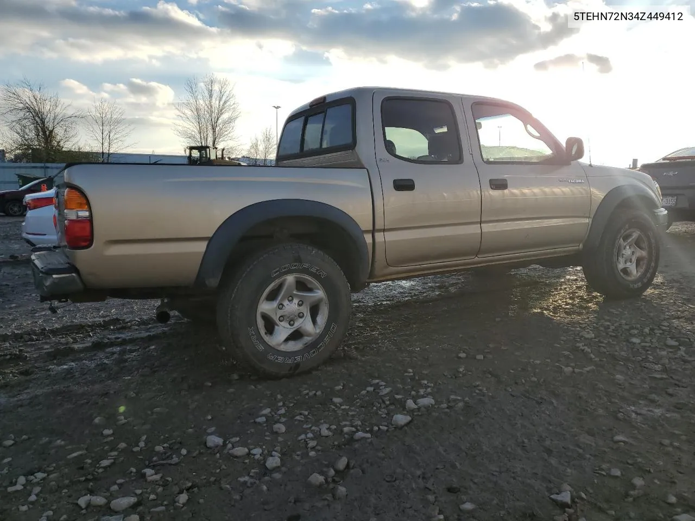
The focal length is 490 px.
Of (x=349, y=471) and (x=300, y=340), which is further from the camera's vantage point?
(x=300, y=340)

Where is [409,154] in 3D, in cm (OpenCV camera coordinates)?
(48, -81, 375)

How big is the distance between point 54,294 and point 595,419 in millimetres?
3029

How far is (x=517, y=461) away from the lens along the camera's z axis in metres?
2.19

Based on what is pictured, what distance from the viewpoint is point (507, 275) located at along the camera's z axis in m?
6.32

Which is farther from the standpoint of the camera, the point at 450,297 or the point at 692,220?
the point at 692,220

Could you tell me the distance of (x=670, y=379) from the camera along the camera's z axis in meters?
3.04

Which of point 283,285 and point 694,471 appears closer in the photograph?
point 694,471

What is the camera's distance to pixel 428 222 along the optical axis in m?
3.65

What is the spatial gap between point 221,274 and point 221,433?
3.22ft

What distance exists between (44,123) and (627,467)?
43336 mm

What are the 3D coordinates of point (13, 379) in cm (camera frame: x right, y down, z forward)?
(-218, 78, 320)

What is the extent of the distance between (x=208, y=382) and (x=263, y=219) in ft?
3.62

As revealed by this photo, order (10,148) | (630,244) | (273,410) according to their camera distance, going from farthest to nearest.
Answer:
(10,148), (630,244), (273,410)

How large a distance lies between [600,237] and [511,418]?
2.84 meters

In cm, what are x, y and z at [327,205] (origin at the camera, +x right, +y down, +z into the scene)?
(-13, -36, 321)

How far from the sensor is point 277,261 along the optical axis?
10.0 ft

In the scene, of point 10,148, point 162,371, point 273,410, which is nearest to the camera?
point 273,410

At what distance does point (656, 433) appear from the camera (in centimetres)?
243

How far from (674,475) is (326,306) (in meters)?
2.02

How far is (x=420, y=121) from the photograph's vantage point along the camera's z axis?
3.98 metres

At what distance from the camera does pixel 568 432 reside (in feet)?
7.98

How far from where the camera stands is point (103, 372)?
11.0 ft
